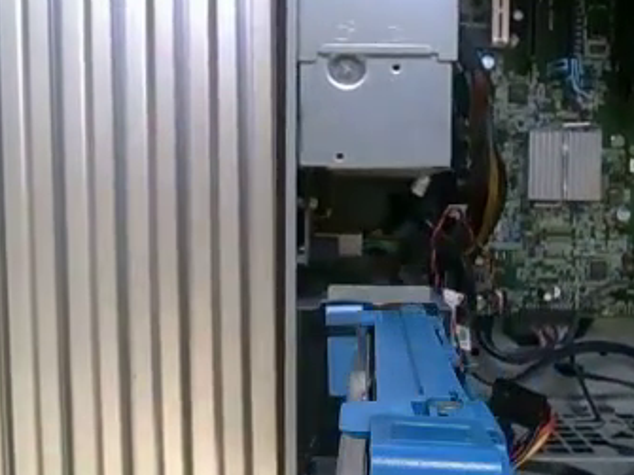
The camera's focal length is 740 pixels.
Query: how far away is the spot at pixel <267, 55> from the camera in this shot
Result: 0.476 metres
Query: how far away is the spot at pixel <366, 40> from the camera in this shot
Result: 0.304 metres
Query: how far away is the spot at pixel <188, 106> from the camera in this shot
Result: 0.480 metres
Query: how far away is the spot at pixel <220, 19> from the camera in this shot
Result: 0.476 metres
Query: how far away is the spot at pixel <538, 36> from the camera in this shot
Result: 0.442 metres
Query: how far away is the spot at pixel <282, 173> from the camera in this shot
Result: 0.309 metres
